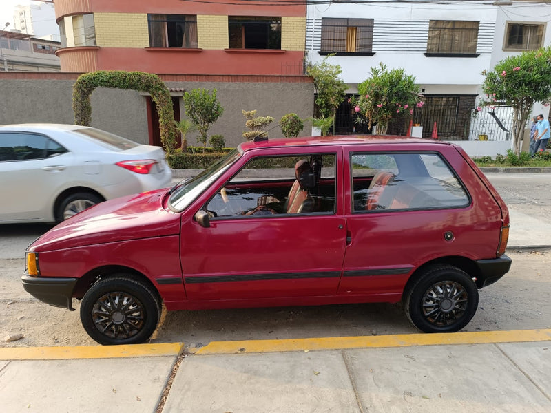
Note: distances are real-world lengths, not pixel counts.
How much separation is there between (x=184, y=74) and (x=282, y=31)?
17.2ft

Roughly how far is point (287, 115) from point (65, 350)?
1107 cm

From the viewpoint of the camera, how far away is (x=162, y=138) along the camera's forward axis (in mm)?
12422

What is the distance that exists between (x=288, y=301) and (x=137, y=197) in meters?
1.84

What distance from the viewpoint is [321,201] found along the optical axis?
10.7 feet

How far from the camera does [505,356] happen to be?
9.59 feet

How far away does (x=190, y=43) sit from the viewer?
17453 millimetres

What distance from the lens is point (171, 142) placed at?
1240 cm

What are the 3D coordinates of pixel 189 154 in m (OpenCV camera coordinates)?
(-2.69, -1.63, 12.34)

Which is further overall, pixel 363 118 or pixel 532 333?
pixel 363 118

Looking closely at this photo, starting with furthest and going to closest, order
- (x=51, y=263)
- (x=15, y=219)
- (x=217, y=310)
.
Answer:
(x=15, y=219)
(x=217, y=310)
(x=51, y=263)

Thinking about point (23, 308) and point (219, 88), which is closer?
point (23, 308)

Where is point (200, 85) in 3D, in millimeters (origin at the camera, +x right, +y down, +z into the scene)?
(-2903, -4696, 15297)

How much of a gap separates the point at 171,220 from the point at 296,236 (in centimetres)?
97

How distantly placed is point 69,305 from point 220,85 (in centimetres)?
1340

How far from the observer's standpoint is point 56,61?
1467 inches

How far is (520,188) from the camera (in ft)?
33.1

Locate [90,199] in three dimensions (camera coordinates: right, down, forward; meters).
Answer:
(-2.68, -0.09, 5.71)

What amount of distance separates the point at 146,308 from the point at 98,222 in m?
0.79

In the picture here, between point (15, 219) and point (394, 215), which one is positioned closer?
point (394, 215)

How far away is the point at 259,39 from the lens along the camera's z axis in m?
17.8

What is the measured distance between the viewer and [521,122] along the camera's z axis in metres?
13.7

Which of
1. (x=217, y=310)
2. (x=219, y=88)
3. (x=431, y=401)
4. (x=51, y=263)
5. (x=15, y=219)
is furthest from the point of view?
(x=219, y=88)
